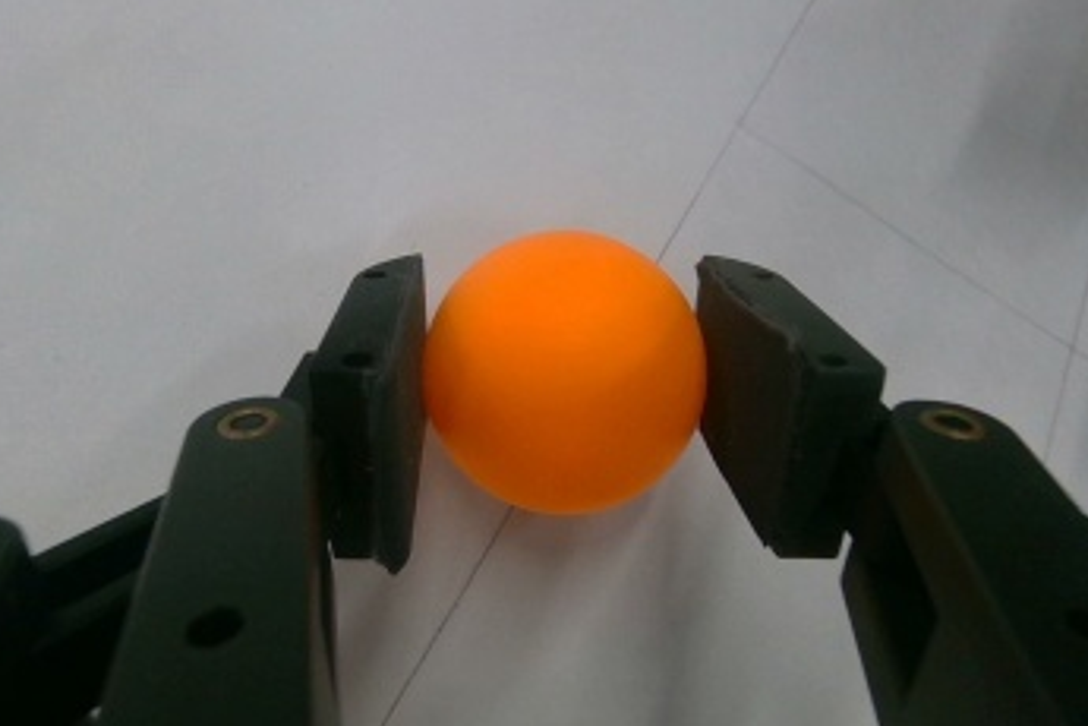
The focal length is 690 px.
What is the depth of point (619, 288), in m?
0.080
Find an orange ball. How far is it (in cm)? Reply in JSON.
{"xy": [566, 364], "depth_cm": 7.5}
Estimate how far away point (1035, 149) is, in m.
0.176
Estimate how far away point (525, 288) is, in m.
0.078
